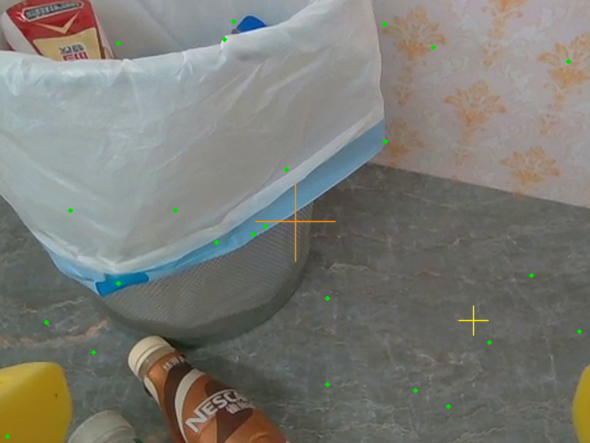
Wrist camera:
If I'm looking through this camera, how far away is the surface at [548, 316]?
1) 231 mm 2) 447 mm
2) 447 mm
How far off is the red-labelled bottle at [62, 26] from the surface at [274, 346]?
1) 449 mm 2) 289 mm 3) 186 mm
2) 289 mm
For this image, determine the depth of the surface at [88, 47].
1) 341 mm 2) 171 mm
1) 341 mm
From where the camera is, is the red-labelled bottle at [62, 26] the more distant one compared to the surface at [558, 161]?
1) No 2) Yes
1) No
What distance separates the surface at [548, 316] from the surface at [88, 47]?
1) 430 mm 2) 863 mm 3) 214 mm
1) 430 mm
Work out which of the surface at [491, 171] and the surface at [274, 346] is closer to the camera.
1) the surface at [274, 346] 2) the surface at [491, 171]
1) the surface at [274, 346]
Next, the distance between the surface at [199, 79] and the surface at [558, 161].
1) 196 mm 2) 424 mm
2) 424 mm
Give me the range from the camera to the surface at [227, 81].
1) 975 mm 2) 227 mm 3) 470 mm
2) 227 mm
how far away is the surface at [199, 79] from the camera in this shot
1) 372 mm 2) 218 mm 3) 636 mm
2) 218 mm
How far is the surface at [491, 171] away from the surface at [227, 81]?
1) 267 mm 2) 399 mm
2) 399 mm
